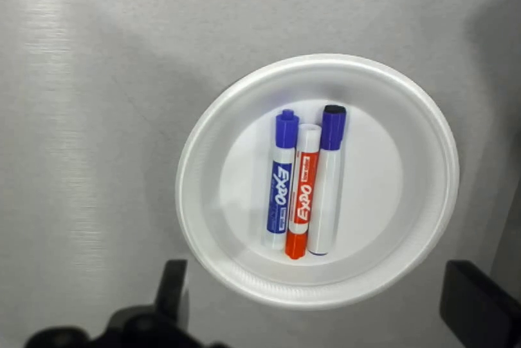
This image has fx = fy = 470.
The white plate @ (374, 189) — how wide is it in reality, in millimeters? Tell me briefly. Edge to edge, the white plate @ (374, 189) spans 223 millimeters.
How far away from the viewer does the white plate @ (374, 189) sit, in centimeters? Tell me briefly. In camera coordinates, the white plate @ (374, 189) has a depth of 40.2 centimeters.
